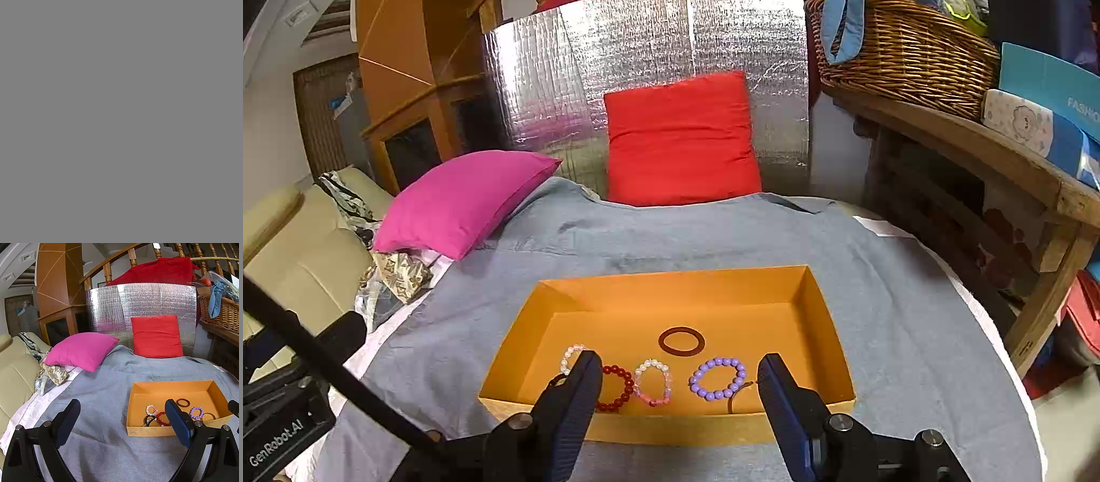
Query: depth of the grey cloth at pixel <99, 390>
Tell me briefly.
Result: Roughly 50.5 cm from the viewpoint.
Query: Which is more close to camera, the foil panel at pixel <140, 303> or the spot at pixel <126, 340>? Answer in a sentence.
Result: It looks like the foil panel at pixel <140, 303> is nearer.
Query: What's the range from the camera to the pink cushion at pixel <83, 350>? Tell me briefly.
Result: Depth: 55.3 cm.
Query: How far does the foil panel at pixel <140, 303> sit from the pink cushion at pixel <83, 350>? Tell me briefly.
Result: approx 65.7 cm
Query: depth of the open orange box at pixel <134, 390>
Tell me briefly.
Result: 44.4 cm, roughly.
Query: Depth of the spot at pixel <125, 295> from the viewer? Tell me briefly.
Result: 85.5 cm, roughly.
Query: How much deeper does the spot at pixel <134, 344> sit in the image than the spot at pixel <60, 362>? Tell me briefly.
Result: 31.4 cm more distance.
Query: Depth estimate for the red cushion at pixel <156, 336>, please. Tell me briefly.
Result: 83.6 cm or so.
